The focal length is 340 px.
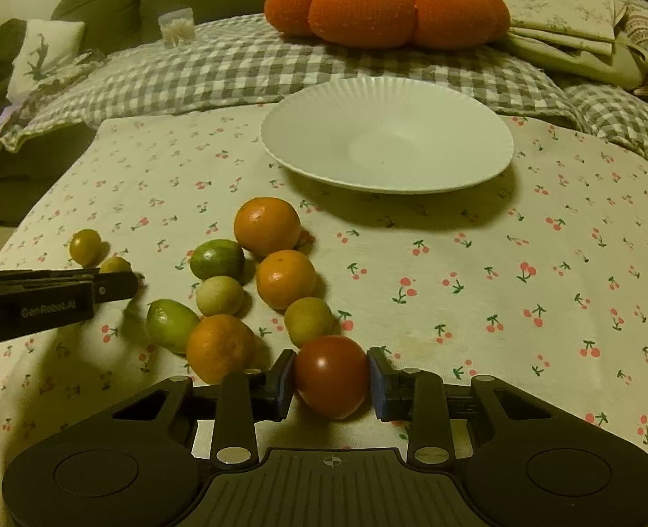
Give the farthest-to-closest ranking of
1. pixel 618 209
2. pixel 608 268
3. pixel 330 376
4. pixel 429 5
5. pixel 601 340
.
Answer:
pixel 429 5
pixel 618 209
pixel 608 268
pixel 601 340
pixel 330 376

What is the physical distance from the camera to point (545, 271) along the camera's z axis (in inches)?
7.55

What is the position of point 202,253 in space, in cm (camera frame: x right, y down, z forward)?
(-7.4, -0.6, 19.7)

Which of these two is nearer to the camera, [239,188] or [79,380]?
[79,380]

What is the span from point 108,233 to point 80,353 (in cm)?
12.0

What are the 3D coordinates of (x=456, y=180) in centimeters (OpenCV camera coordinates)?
(8.8, -5.6, 20.9)

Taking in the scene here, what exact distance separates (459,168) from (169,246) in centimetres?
22.9

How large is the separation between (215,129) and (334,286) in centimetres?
27.3

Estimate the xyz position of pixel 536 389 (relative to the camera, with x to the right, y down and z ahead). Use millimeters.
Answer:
(110, 65, 142)

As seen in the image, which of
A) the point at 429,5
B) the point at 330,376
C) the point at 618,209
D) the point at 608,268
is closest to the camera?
the point at 330,376

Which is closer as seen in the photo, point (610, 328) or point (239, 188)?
point (610, 328)

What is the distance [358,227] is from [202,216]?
12.5 centimetres

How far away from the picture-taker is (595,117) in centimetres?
32.0

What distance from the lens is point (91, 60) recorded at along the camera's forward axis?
0.682 metres

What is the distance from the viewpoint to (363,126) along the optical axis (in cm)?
30.8

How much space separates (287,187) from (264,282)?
102 mm

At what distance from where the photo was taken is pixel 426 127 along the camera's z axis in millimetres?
297

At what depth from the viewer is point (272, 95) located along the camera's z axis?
37.0cm

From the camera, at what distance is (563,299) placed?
6.90 inches

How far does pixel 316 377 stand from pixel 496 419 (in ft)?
0.229

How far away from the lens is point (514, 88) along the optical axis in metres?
0.321

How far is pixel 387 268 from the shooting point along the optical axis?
0.671 feet

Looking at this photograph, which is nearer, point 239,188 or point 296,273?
point 296,273
